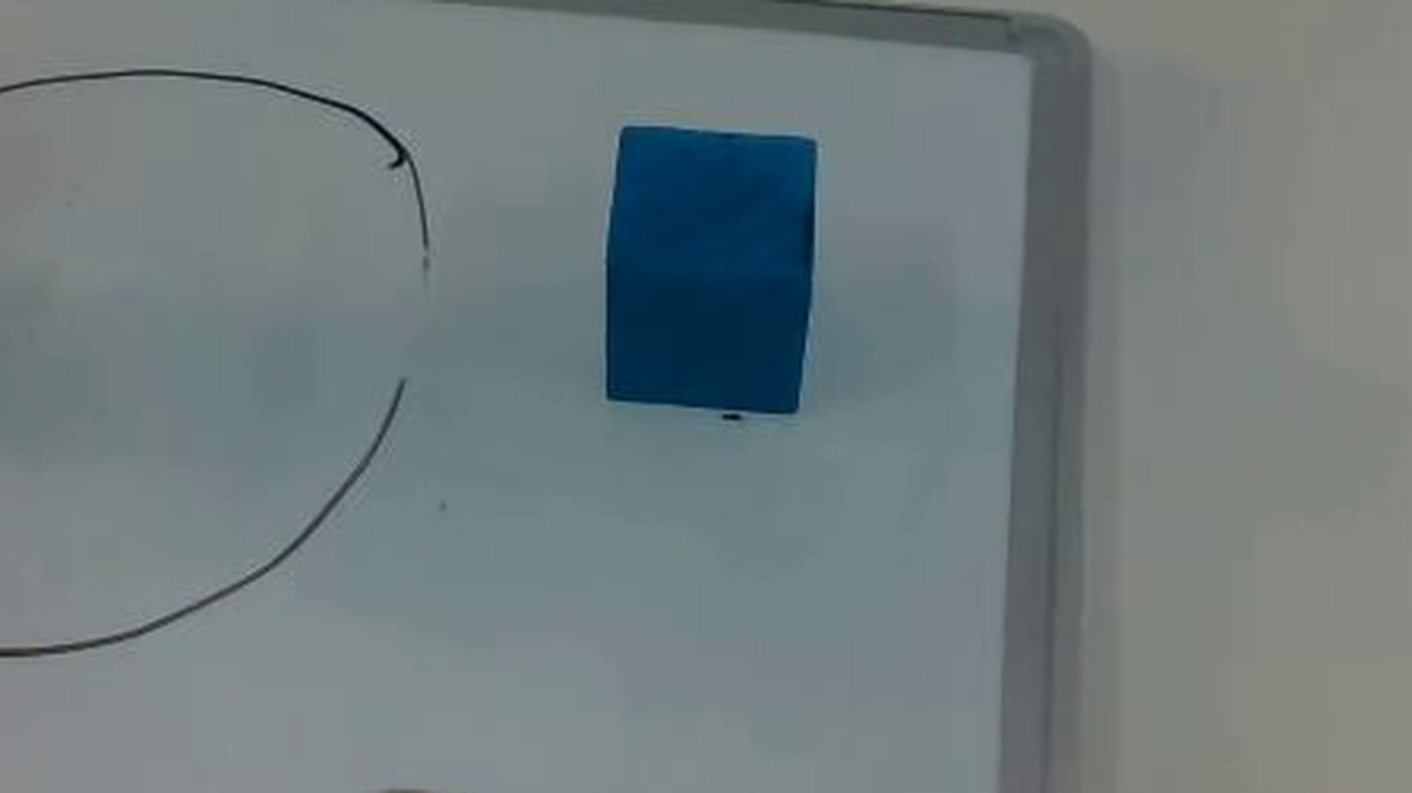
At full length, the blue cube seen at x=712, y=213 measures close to 67 millimeters.
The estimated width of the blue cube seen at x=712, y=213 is 47 millimeters.
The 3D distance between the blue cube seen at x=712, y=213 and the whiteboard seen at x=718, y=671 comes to 108 millimeters.
